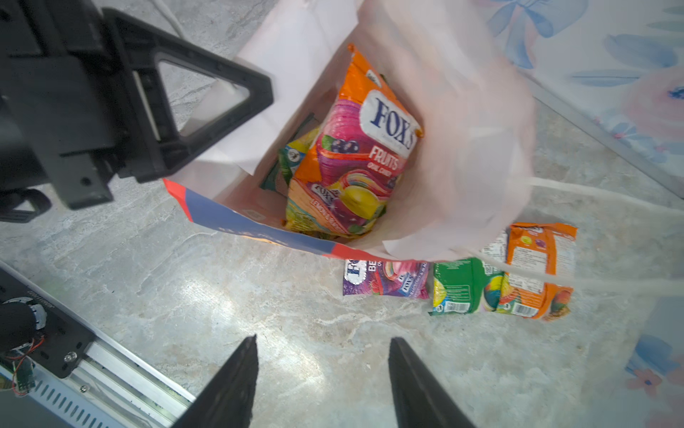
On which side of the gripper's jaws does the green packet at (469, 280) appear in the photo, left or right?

right

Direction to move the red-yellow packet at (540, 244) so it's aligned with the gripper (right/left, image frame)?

left

